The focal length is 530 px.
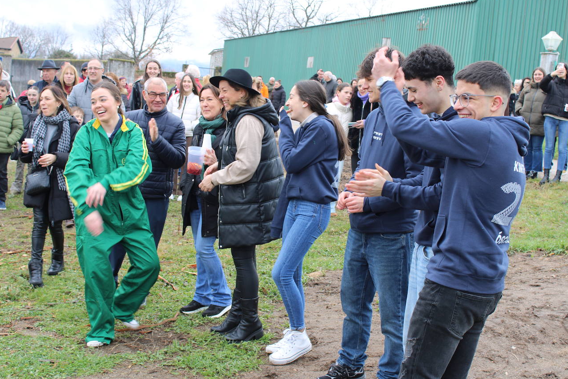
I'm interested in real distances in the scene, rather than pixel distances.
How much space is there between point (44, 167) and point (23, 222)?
2.99m

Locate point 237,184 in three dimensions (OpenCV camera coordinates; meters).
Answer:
(-0.36, -0.04, 4.14)

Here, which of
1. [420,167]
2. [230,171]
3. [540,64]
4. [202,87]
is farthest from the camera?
[540,64]

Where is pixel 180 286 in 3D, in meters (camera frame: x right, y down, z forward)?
(-1.10, 1.03, 5.68)

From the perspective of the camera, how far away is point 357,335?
3571 mm

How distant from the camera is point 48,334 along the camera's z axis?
4354 mm

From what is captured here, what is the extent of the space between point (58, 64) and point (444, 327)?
90.1 ft

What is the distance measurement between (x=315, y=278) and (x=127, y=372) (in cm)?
281

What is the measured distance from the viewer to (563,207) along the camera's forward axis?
9.33 m

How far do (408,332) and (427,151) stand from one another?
89 centimetres

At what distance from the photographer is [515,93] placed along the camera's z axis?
13.2m

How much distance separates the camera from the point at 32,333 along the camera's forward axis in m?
4.36

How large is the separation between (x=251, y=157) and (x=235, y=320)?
144cm

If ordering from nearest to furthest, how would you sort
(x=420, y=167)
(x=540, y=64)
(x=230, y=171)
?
(x=420, y=167) < (x=230, y=171) < (x=540, y=64)

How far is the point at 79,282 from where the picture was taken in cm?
562

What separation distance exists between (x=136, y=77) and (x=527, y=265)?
90.7 ft

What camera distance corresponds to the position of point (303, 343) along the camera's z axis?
409cm

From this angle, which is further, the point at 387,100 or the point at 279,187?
the point at 279,187

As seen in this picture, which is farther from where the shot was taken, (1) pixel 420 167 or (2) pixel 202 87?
(2) pixel 202 87

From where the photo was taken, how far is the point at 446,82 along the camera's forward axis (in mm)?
2836

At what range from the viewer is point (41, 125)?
582 centimetres

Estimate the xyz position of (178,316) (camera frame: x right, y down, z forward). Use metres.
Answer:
(-0.96, 1.15, 4.86)
